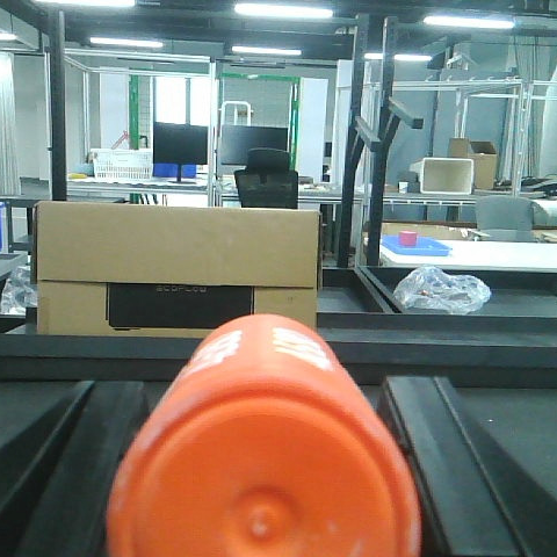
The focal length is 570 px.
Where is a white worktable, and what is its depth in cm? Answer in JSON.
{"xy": [469, 255], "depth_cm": 212.1}
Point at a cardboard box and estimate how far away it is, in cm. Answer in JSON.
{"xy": [123, 269], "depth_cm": 91.8}
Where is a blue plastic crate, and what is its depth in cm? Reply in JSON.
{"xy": [427, 246], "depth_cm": 218.4}
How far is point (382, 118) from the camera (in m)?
1.637
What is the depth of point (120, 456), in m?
0.084
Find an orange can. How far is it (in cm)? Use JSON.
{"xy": [262, 457], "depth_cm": 7.8}
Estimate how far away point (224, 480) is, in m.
0.077
